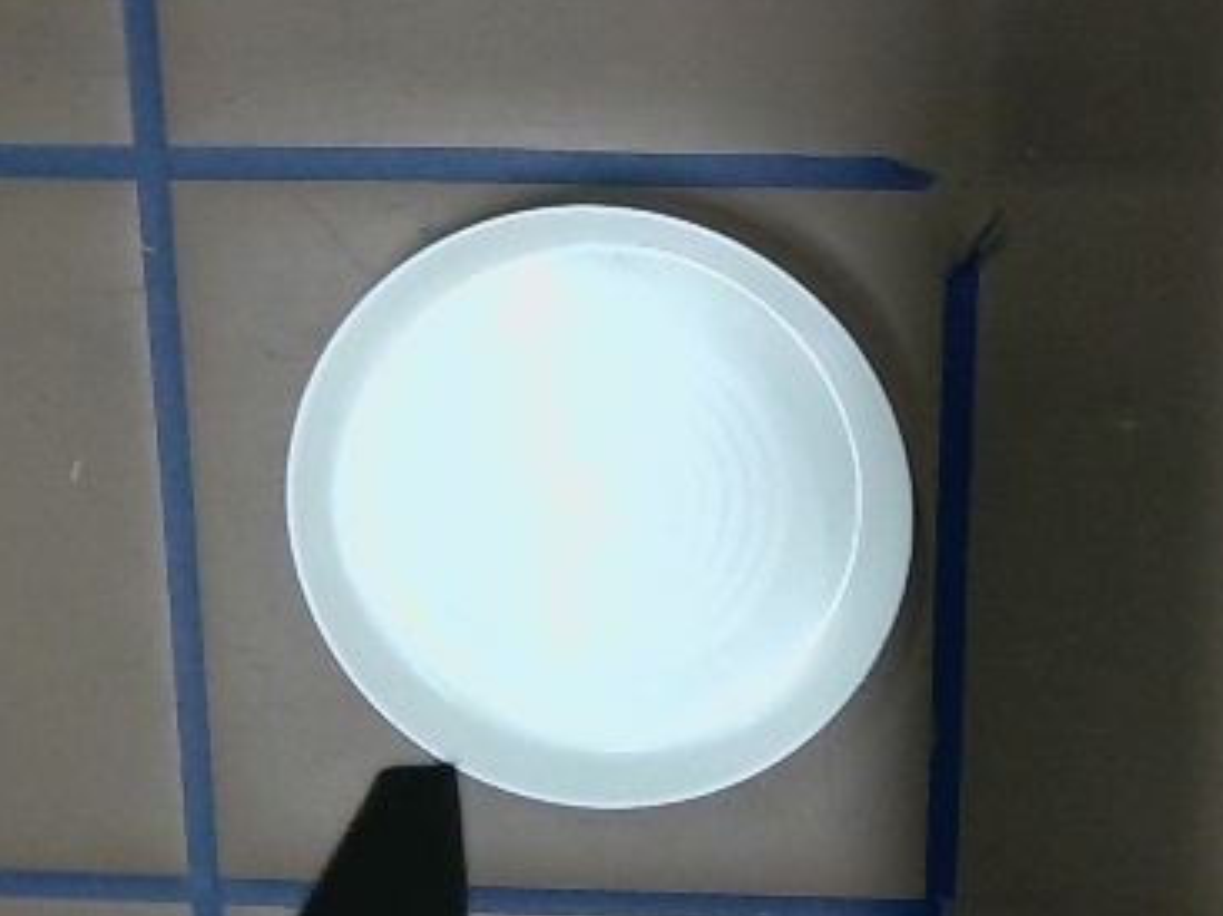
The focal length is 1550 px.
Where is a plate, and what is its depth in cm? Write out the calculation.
Location: (599, 506)
Opposite edges: (316, 365), (880, 647)
Apparent size = √((880 − 316)² + (647 − 365)²) = 631 px
True size ≈ 18.7 cm
Depth = focal length × true size ÷ apparent size = 1550 × 18.7 ÷ 631 = 45.9 cm
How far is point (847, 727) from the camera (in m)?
0.482
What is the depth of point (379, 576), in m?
0.471
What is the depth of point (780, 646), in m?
0.472
